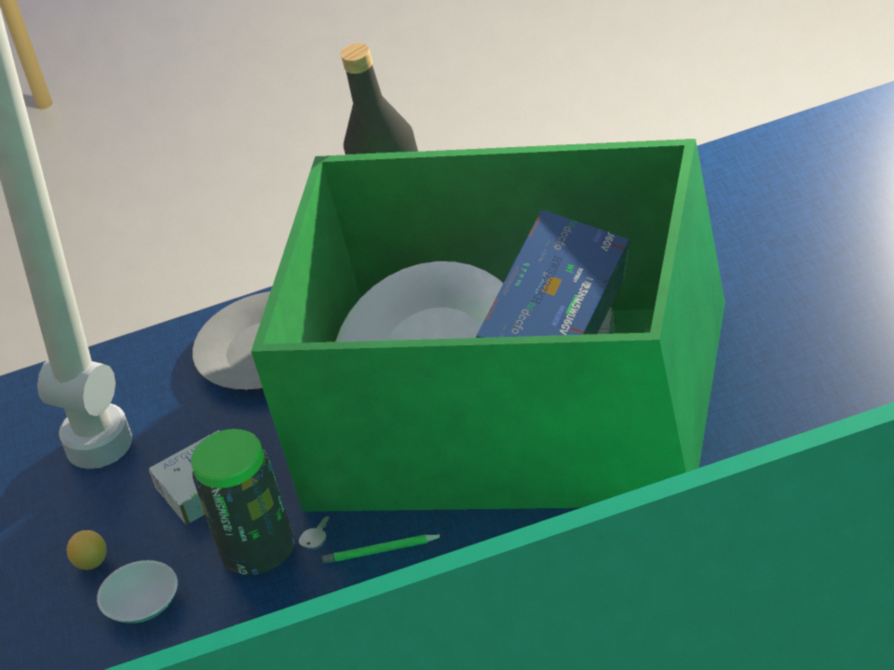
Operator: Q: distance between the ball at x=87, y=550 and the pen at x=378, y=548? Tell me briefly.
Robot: The estimated distance from the pen at x=378, y=548 to the ball at x=87, y=550 is 0.30 m.
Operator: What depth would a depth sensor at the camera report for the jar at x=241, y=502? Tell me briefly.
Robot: The z-distance from the camera to the jar at x=241, y=502 is 2.82 m.
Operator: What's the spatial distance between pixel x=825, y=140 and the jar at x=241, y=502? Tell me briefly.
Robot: distance from pixel x=825, y=140 to the jar at x=241, y=502 is roughly 0.83 m
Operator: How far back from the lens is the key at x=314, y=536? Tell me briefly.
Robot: The key at x=314, y=536 appears at a camera distance of 2.92 m.
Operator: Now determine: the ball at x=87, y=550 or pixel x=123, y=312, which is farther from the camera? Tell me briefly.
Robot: Given the ball at x=87, y=550 and pixel x=123, y=312, the farther one from the lens is pixel x=123, y=312.
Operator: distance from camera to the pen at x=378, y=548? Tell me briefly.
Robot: Measured from the camera, the pen at x=378, y=548 is 2.88 m away.
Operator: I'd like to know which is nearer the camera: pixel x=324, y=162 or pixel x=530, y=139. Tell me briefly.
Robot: Between pixel x=324, y=162 and pixel x=530, y=139, the one that comes first in depth is pixel x=324, y=162.
